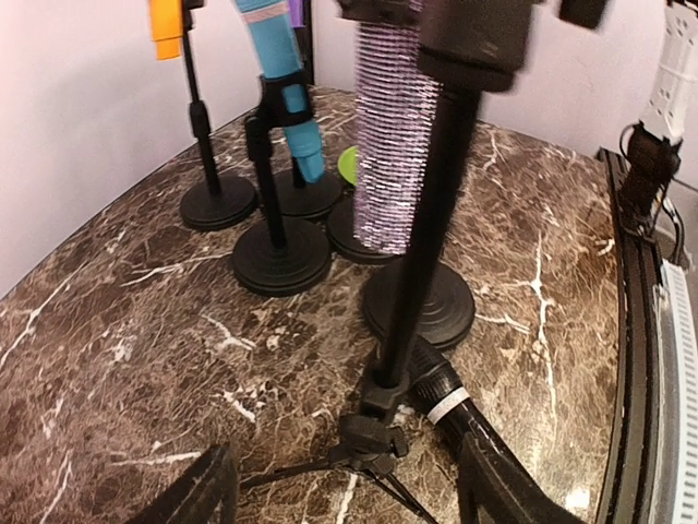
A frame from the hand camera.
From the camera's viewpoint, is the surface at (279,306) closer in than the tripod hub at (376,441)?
no
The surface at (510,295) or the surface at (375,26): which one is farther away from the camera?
the surface at (510,295)
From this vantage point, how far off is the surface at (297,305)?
~37.1 cm
